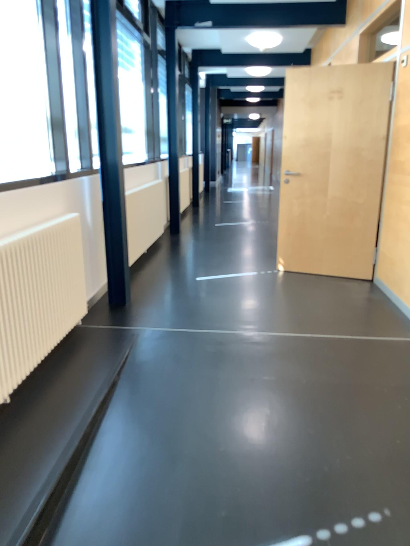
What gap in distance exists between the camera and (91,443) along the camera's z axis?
2.15 metres

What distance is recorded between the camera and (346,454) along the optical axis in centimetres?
208

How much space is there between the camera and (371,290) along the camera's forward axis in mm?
4145

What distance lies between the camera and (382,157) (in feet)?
13.6

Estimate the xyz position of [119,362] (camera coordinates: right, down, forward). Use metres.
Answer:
(-0.53, 0.60, 2.82)

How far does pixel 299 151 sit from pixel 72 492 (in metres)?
3.66

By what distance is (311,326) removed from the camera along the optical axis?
3.36 metres

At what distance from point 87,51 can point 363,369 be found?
3152 millimetres

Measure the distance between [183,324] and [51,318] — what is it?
1.07m

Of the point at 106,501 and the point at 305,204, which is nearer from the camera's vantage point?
the point at 106,501

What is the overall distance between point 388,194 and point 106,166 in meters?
2.52

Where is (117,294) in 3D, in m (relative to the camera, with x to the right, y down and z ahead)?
(-0.72, 0.23, 3.70)

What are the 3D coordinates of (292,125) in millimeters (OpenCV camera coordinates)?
(877, -1402, 4426)

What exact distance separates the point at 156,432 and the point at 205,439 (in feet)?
0.82

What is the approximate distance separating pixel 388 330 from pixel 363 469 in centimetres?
148

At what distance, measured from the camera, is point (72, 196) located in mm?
3201

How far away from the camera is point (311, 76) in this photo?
14.0 feet

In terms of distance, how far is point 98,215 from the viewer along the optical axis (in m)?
3.70

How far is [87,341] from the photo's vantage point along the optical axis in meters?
3.06

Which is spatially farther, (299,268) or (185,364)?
(299,268)

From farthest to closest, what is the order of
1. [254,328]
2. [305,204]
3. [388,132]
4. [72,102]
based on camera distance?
[305,204], [388,132], [72,102], [254,328]

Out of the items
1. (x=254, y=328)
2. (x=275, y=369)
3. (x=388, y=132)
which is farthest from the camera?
(x=388, y=132)

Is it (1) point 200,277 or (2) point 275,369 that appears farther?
(1) point 200,277
